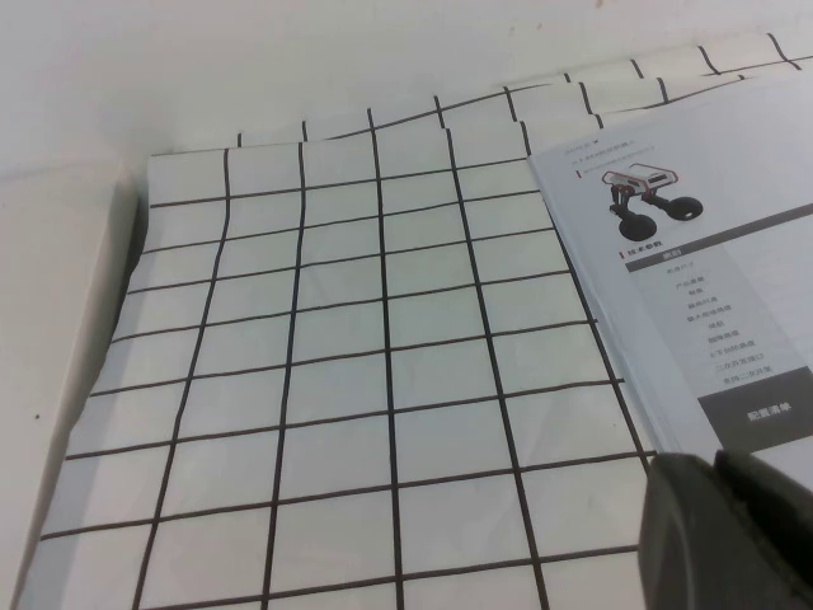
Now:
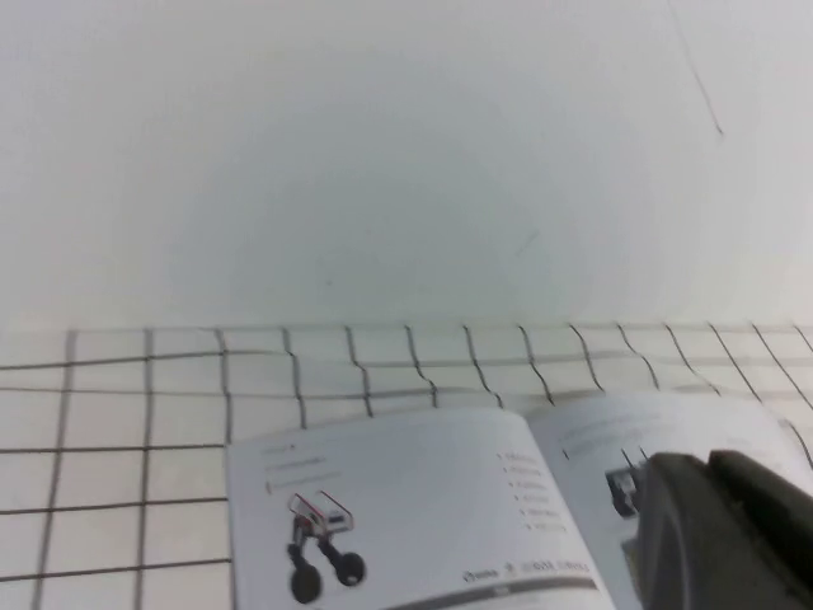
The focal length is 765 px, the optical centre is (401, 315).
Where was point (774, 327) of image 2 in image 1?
out of view
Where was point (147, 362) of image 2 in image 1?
[440, 113]
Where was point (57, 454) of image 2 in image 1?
[378, 181]
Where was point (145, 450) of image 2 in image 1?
[454, 170]
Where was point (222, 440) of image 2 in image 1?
[524, 154]
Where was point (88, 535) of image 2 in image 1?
[417, 227]
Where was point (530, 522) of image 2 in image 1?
out of view
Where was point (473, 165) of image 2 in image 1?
out of view
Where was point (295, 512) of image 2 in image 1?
[611, 183]
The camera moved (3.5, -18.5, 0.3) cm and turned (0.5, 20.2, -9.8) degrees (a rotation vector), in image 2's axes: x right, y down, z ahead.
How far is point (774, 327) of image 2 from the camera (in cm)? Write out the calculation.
In image 1: out of view, so can't triangulate
Depth ≈ 72.1 cm
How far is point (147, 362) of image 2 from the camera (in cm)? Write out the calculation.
In image 1: (440, 113)
Lens distortion: small
Corrected for the turn = (440, 113) rotated by (-0.5, -20.2, 9.8) degrees = (200, 99)
Parallax in y = 99 − 362 = -263 px
Pixels from centre = 99 − 315 = -216 px
Depth = (focal length × move down − pixels from centre × move ahead) / parallax = (765 × (-18.5) − (-216) × 0.3) / (-263) = (-14152.5 − (-64.8)) / (-263) = -14087.7 / (-263) = 53.6 cm
